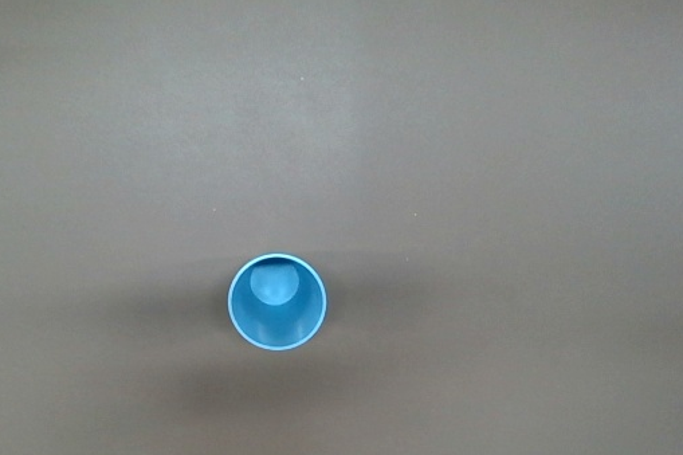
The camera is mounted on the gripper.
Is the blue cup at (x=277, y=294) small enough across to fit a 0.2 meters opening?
yes
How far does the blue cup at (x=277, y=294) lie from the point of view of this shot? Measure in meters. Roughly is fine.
0.52 meters
